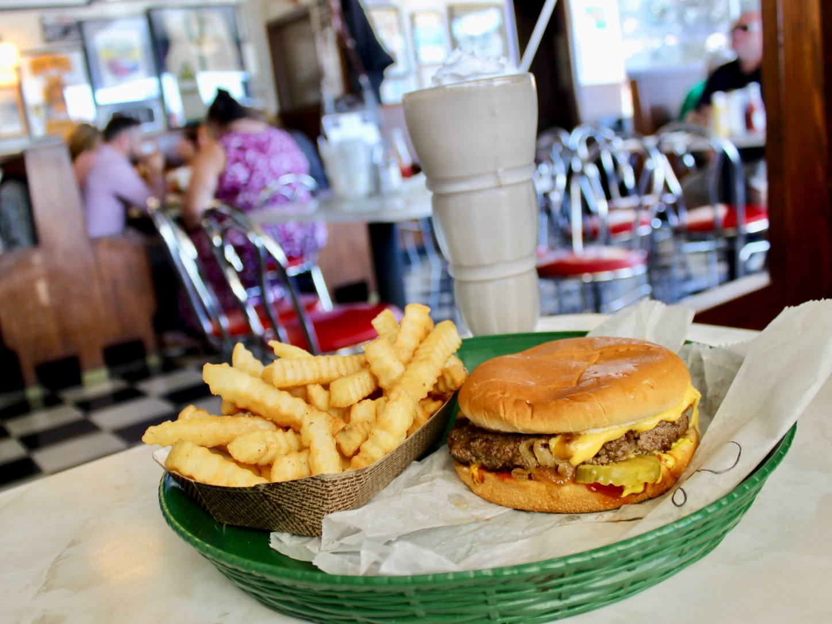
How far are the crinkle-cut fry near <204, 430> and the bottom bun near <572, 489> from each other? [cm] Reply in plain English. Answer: A straight line from the crinkle-cut fry near <204, 430> to the bottom bun near <572, 489> would be 17.2 cm long.
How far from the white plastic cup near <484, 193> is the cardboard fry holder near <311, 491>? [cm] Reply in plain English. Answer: The actual distance between the cardboard fry holder near <311, 491> and the white plastic cup near <484, 193> is close to 26.2 cm.
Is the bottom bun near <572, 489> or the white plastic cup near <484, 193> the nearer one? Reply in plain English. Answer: Out of the bottom bun near <572, 489> and the white plastic cup near <484, 193>, closest to the camera is the bottom bun.
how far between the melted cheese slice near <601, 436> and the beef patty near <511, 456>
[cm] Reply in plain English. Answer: Straight-line distance, the melted cheese slice near <601, 436> to the beef patty near <511, 456>: 4.3 cm.
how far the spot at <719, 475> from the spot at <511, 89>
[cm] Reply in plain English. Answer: Taking depth into account, the spot at <719, 475> and the spot at <511, 89> are 28.2 cm apart.
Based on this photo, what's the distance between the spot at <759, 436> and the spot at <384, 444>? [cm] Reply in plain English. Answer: Straight-line distance, the spot at <759, 436> to the spot at <384, 444>: 16.3 cm.
